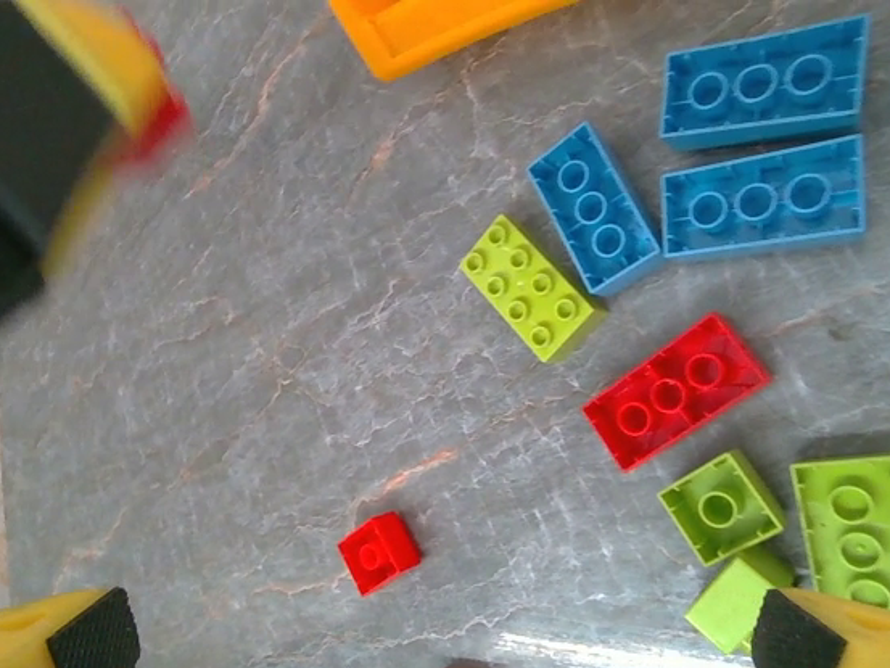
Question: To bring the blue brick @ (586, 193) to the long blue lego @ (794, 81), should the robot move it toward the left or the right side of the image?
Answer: Right

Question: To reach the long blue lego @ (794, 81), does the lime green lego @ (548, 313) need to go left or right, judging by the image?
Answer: Right

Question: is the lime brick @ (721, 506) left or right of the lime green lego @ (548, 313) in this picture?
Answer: Right

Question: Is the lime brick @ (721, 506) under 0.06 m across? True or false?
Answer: True

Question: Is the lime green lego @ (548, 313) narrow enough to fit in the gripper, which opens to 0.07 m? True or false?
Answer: True

